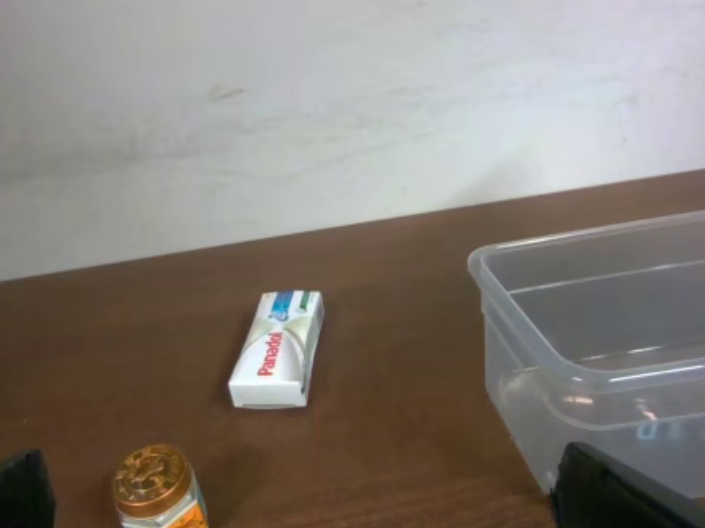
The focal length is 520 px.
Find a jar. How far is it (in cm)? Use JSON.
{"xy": [158, 498], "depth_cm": 24.7}
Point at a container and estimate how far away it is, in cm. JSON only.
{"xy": [654, 344], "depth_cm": 35.0}
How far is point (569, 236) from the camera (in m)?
0.308
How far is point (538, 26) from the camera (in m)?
0.537
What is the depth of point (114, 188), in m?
0.583
